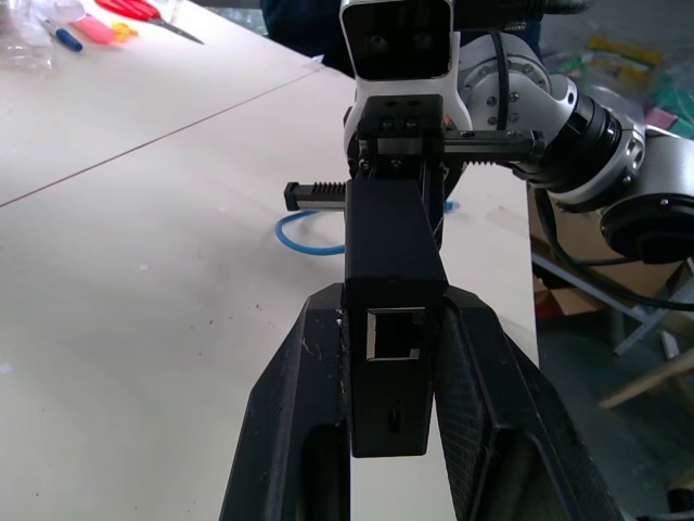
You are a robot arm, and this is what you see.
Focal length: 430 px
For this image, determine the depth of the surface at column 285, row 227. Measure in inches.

13.9

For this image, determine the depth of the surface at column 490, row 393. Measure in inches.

2.5

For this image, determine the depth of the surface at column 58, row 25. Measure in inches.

17.6

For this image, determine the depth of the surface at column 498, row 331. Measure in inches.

2.9

